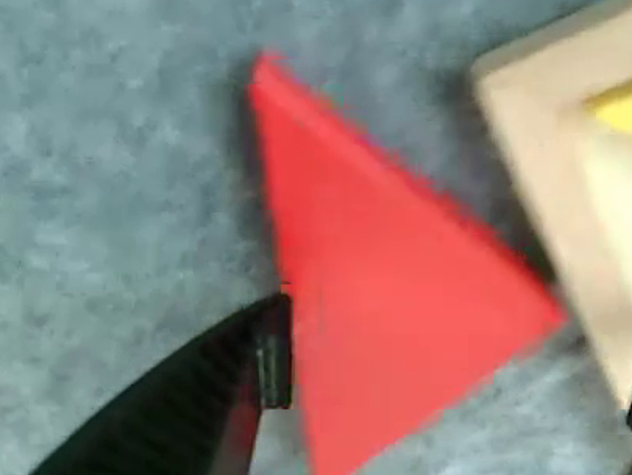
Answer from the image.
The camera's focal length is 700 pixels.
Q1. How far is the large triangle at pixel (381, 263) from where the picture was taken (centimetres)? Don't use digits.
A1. Twelve centimetres.

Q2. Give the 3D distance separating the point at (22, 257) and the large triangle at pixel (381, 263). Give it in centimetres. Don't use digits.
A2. Seven centimetres.

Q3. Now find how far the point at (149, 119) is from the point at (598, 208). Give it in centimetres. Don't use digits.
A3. Seven centimetres.

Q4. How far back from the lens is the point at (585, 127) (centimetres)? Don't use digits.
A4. Ten centimetres.

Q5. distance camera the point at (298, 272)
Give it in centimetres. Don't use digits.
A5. Twelve centimetres.

